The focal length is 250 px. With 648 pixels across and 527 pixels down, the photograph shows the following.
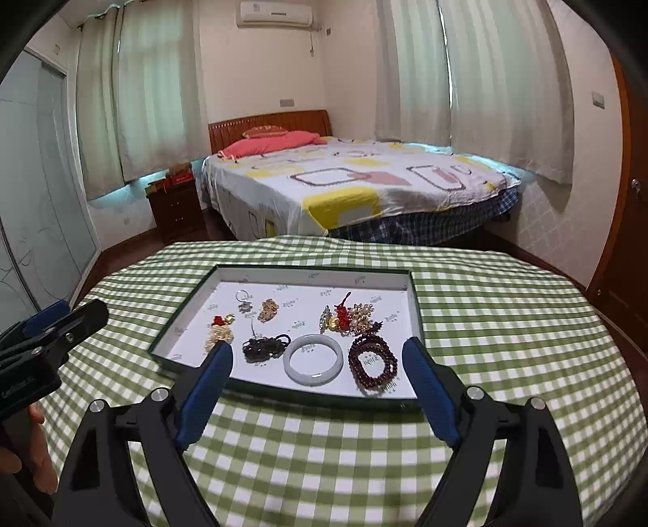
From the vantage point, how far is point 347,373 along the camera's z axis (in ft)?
0.864

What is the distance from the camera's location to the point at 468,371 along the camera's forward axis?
0.240 metres

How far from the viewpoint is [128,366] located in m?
0.277

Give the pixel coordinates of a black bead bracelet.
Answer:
(265, 347)

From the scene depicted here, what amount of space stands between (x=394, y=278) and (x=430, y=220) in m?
0.546

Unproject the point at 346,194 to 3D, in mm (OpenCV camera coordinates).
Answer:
(77, -213, 606)

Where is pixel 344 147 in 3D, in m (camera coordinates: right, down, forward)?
(0.210, -0.971, 1.662)

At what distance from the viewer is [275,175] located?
84.1 centimetres

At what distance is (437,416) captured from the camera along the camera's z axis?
0.242 feet

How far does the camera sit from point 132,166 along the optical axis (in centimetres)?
165.1

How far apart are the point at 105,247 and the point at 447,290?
2.893m

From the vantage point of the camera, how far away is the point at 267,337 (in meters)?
0.319

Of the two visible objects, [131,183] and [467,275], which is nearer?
[467,275]

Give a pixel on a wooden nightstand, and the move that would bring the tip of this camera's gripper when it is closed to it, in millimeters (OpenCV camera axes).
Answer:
(173, 211), offset (-1255, -629, 1745)

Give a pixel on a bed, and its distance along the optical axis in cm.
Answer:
(357,186), 65.3 cm

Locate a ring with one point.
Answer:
(242,295)

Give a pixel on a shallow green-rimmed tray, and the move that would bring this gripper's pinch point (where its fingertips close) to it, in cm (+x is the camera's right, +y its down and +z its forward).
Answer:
(417, 319), offset (12.4, 1.4, 15.5)

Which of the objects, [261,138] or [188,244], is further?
[261,138]

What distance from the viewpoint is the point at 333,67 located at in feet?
6.682

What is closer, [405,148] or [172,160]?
[405,148]

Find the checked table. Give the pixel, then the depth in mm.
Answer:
(506, 324), 286 mm

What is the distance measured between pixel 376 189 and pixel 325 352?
0.510m

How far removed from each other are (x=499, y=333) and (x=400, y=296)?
166mm
